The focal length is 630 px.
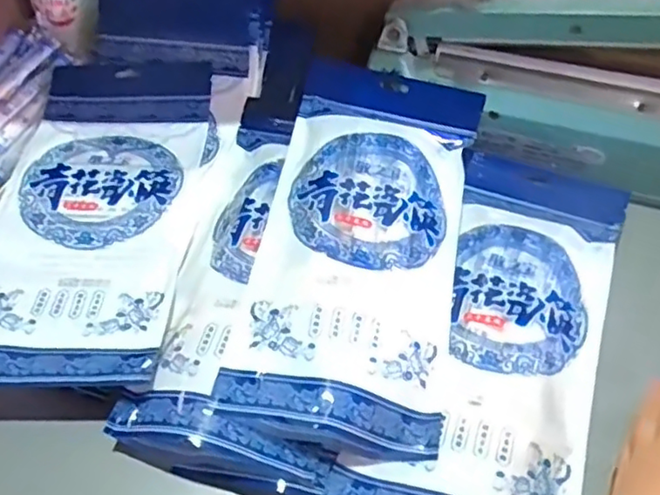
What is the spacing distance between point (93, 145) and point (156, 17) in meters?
0.129

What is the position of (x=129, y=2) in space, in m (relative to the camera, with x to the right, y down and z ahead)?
(-0.182, -0.222, 0.569)

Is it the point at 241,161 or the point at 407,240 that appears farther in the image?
the point at 241,161

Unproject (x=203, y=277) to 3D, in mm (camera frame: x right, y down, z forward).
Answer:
(-93, 22, 461)

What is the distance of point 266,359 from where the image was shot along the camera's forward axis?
394 mm

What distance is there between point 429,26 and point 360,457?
338mm

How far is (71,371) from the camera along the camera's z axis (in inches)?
16.51

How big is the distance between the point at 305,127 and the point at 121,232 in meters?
0.170

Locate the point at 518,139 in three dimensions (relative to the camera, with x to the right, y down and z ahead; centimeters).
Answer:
(15.9, -9.1, 53.4)

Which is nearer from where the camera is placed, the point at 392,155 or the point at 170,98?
the point at 392,155

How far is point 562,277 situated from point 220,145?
1.003ft

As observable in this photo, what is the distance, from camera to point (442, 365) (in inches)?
16.17

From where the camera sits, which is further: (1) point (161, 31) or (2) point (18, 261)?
(1) point (161, 31)

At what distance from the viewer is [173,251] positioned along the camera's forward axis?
48.5 cm

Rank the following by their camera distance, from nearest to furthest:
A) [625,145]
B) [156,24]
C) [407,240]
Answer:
[407,240], [625,145], [156,24]

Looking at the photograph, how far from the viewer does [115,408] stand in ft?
1.357

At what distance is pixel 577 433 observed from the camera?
1.297ft

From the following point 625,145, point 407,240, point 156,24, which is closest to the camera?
point 407,240

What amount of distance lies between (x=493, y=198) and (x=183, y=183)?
9.96 inches

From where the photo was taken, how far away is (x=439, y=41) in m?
0.523

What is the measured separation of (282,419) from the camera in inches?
14.63

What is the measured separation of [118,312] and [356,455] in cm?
20.1

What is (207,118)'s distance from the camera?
1.875ft
